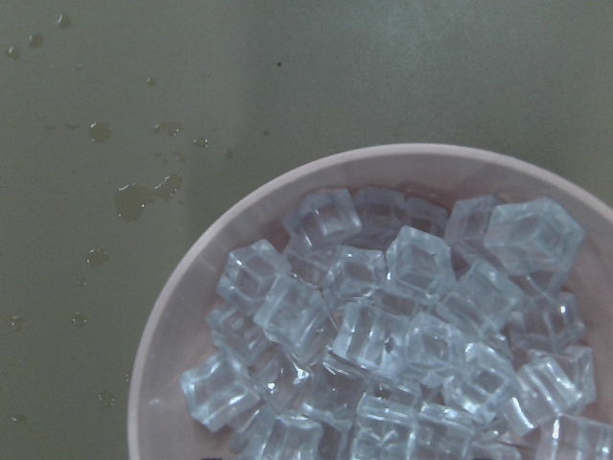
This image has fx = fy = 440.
Depth of the point at (20,130) from the viewer (centimeters)? Roughly is fine. Digits only.
Answer: 26
How far away does the point at (121,203) sit from the point where this was shot (centimeters)? Roughly is fine. Digits only.
Answer: 26
Tell me the distance from the camera to the point at (47,30). Measure in centimeters. Roughly is fine. Digits only.
Answer: 26
Which one is deeper in the image, the point at (183,121) or the point at (291,318)?
Answer: point at (183,121)
Give me the range from the camera to the point at (515,427). Measure in centimeters. Roughly is fine. Digits only.
Answer: 18
